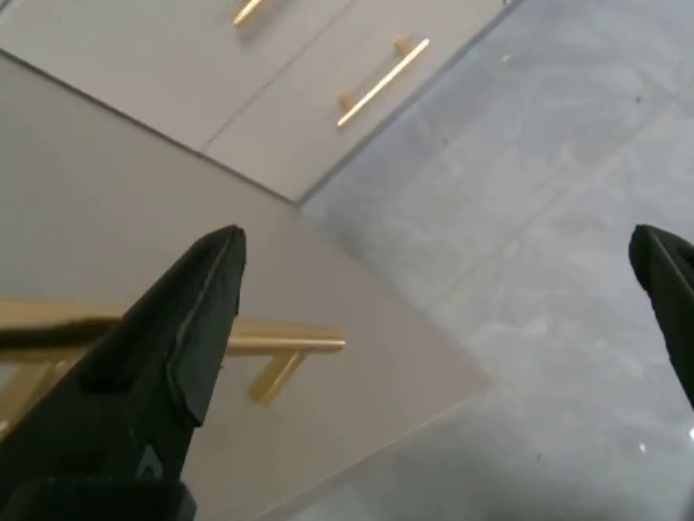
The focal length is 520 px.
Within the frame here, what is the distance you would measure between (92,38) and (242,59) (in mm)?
135

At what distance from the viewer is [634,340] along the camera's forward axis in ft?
2.304

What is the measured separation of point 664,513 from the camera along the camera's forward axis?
2.111ft

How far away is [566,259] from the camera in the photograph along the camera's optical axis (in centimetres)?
76.4

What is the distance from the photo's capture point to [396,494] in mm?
801

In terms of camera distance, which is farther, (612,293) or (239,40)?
(612,293)

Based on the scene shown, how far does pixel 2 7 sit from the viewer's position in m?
0.380

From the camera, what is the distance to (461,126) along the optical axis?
879 millimetres

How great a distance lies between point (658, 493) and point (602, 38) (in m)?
0.701

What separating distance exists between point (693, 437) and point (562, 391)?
0.580 feet

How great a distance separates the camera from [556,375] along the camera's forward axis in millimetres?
737

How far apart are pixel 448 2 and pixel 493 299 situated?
0.435 metres

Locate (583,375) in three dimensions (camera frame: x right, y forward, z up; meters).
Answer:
(0.347, 0.721, -0.169)

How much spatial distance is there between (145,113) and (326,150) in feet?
0.838

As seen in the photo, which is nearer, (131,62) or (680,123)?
(131,62)

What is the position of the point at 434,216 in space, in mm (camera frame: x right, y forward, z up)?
(151, 868, 74)

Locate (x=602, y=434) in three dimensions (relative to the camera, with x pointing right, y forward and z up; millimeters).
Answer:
(363, 695, -247)

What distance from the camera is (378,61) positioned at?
24.56 inches

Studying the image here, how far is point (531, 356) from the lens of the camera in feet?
2.488

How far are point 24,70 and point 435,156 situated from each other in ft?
2.021

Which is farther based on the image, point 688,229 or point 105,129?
point 688,229
